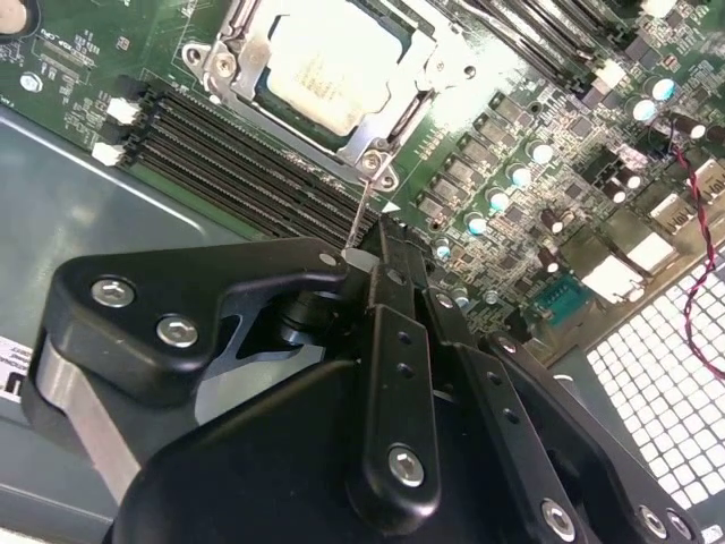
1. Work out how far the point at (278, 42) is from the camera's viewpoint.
0.167 meters
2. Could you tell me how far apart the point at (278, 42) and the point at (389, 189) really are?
0.075 meters
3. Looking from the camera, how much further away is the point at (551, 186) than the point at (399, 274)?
0.080 meters
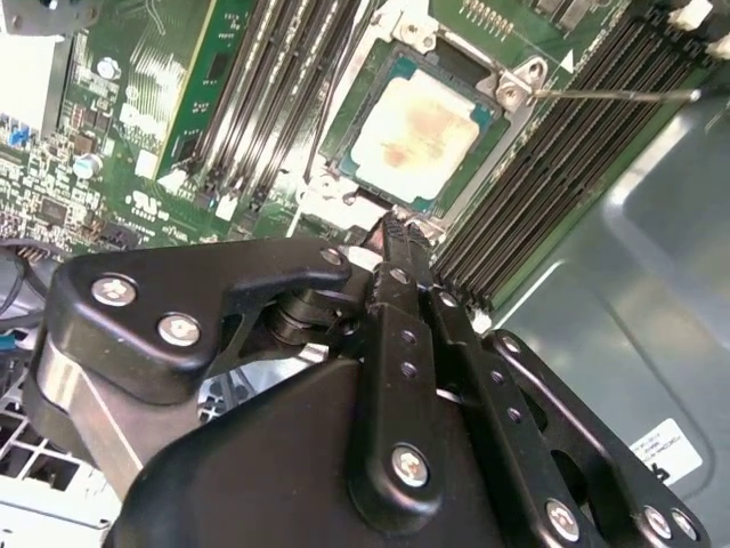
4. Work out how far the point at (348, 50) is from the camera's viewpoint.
0.174 meters
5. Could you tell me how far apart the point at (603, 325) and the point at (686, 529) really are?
0.108 meters
